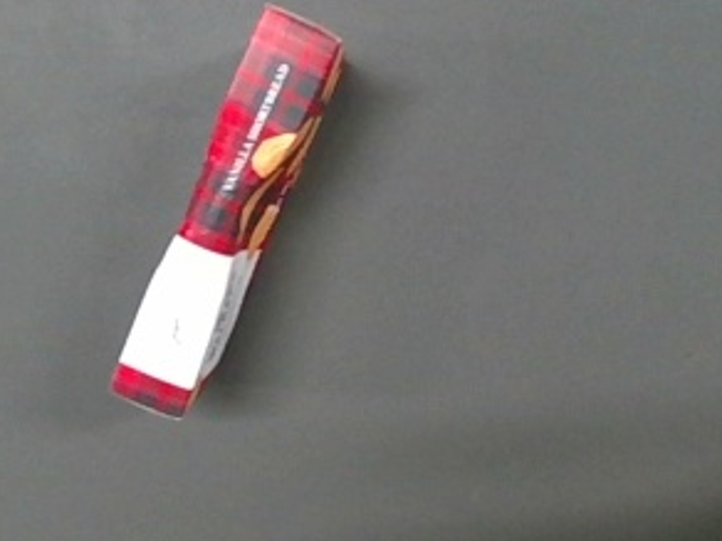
How far does the camera sit from the spot at pixel (189, 221)? Give it in centimeters. Roughly is fine. Leave out the unit.
Answer:
51
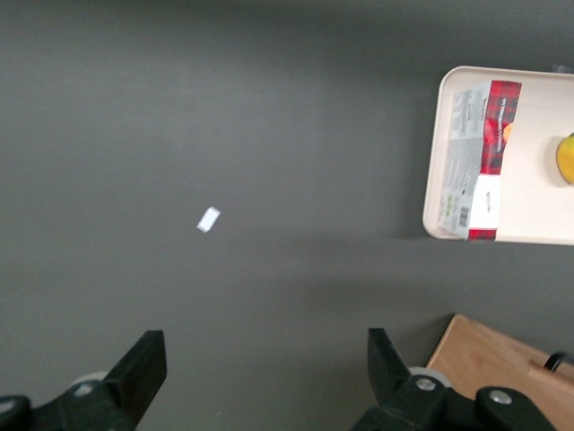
How far does the camera sit from the spot at pixel (40, 169)? Give it in centimeters. Roughly is fine. Leave out the unit.
Answer:
53
